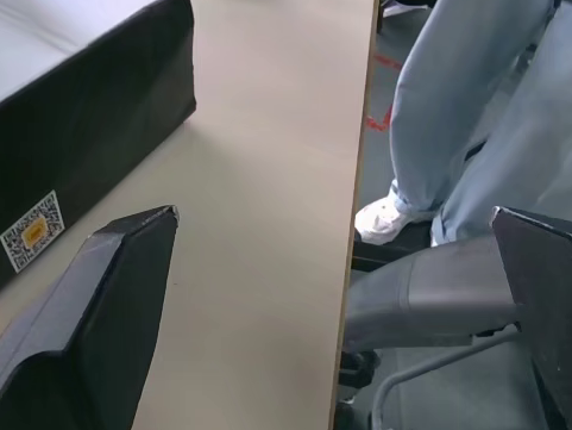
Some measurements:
> How far from the camera would you say the point at (x=333, y=391) is?
0.160 meters
> Guess how far the point at (x=366, y=104) is from the lens.
0.259 meters
> Estimate the extra distance from the camera to the point at (x=24, y=204) compared with the point at (x=533, y=331).
0.063 meters
> Could you tell me how far apart the point at (x=67, y=223) and the point at (x=459, y=324) really are?
0.414 meters
> What depth would a depth sensor at the camera report for the point at (x=7, y=298)?
0.157 meters
